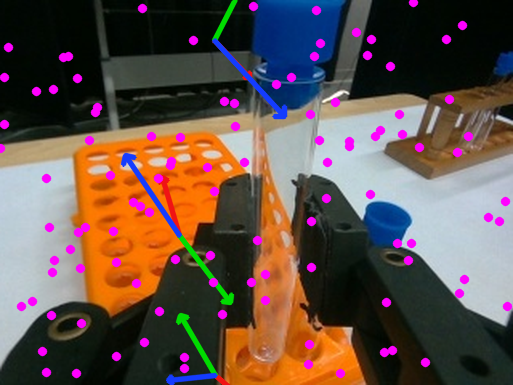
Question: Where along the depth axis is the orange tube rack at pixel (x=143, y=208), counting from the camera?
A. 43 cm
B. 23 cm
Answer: B. 23 cm

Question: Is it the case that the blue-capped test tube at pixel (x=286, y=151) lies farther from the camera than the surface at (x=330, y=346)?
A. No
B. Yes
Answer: A. No

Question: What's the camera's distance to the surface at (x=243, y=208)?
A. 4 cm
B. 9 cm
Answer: B. 9 cm

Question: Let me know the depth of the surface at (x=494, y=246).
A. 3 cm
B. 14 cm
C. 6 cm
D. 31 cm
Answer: D. 31 cm

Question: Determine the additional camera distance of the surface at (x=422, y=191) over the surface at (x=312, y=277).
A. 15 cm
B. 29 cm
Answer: B. 29 cm

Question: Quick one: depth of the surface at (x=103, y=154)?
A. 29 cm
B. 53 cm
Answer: A. 29 cm

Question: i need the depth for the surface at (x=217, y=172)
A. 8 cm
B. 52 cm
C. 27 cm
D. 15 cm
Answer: C. 27 cm

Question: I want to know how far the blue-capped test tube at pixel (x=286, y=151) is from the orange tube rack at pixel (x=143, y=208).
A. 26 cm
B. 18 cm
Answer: B. 18 cm

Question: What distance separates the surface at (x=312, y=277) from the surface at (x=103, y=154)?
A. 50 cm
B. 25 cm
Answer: B. 25 cm

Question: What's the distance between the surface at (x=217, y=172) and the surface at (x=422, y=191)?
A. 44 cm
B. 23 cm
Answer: B. 23 cm

